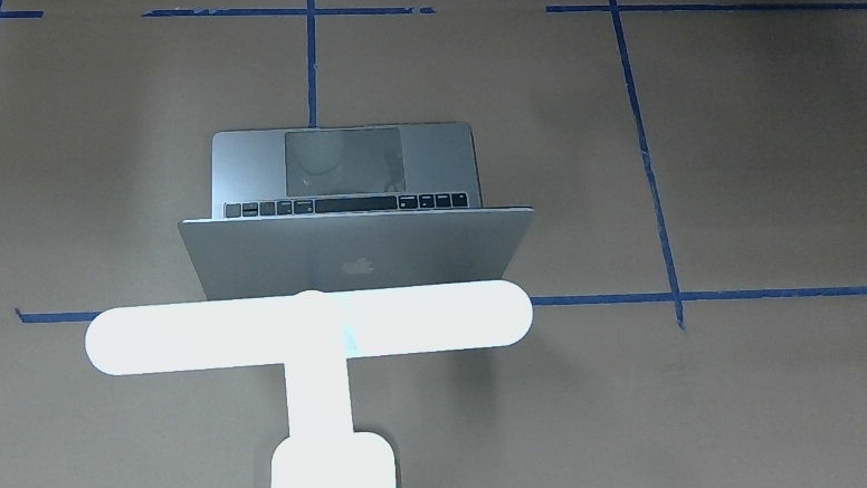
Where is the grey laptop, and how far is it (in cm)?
(310, 207), 87.3 cm
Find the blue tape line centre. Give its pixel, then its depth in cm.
(312, 59), 96.5 cm
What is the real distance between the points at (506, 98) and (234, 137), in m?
0.339
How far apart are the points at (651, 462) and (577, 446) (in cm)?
7.7
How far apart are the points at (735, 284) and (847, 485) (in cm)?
22.6
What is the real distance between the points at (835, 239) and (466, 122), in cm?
44.6
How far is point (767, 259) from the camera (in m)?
0.885
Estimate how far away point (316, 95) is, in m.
0.949
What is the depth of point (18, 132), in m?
0.911
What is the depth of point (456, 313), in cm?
48.3
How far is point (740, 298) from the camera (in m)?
0.861
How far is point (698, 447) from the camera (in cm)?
79.1
